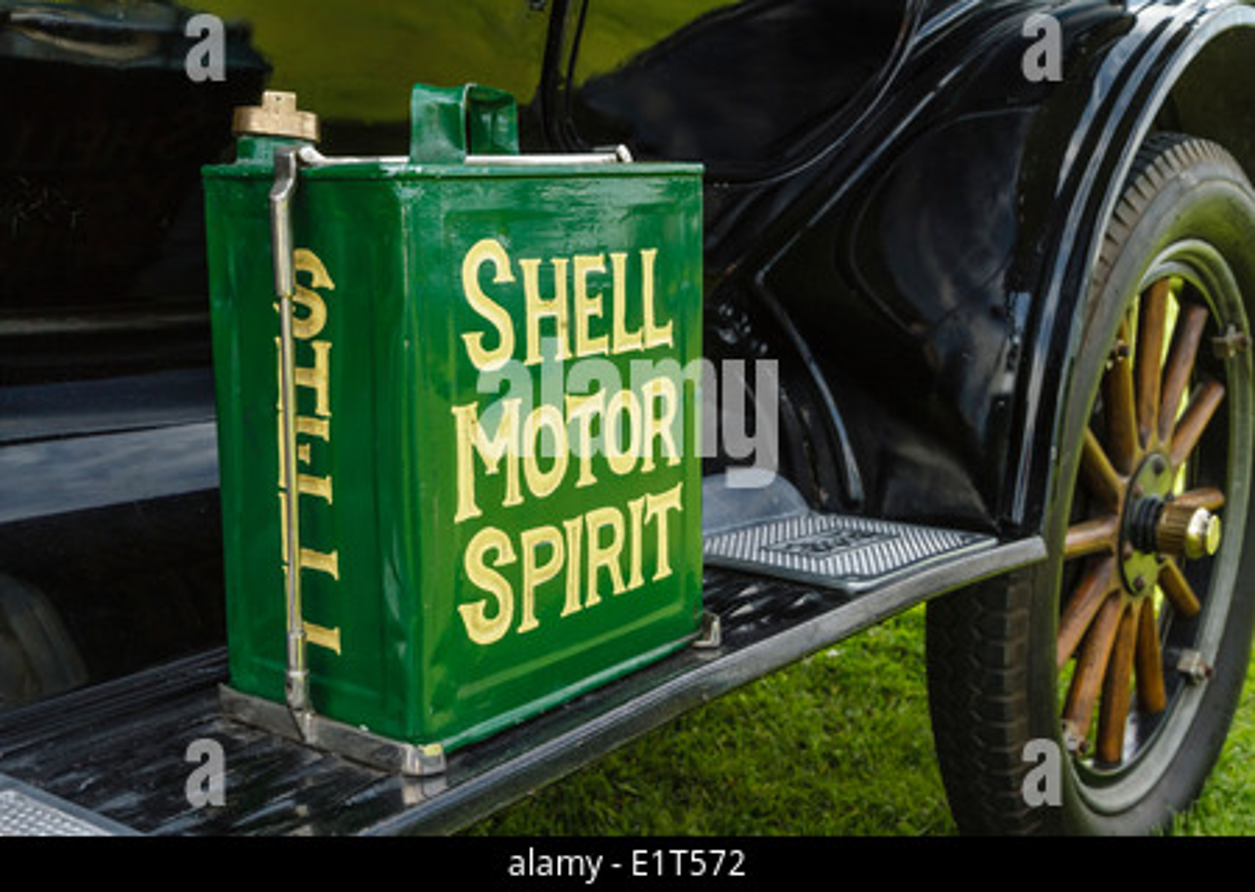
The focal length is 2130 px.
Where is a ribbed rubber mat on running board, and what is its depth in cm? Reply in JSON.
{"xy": [840, 550], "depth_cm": 141.2}
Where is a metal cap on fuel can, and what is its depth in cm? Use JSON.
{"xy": [277, 118], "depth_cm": 109.3}
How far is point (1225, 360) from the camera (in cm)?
187.0
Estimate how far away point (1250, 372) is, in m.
1.887
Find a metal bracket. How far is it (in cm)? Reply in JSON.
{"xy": [288, 430], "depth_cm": 106.9}
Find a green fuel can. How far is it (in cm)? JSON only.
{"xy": [450, 427], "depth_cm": 105.9}
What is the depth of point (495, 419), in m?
1.082
